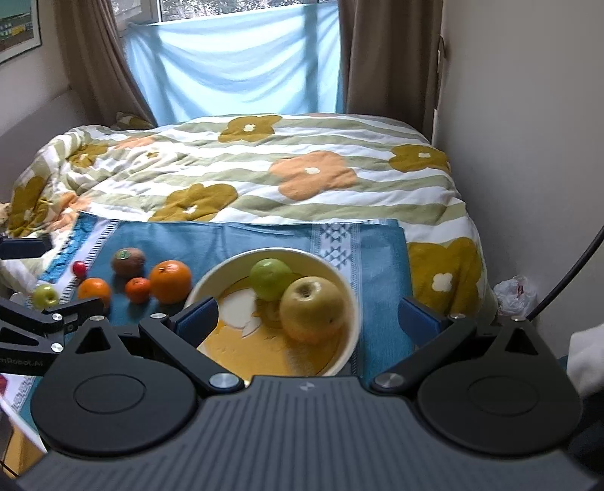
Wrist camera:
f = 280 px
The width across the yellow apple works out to 7.3 cm.
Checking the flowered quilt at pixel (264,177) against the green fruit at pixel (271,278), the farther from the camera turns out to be the flowered quilt.
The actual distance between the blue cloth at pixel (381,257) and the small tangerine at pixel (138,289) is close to 35.1 cm.
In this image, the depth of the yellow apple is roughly 27.6 cm.
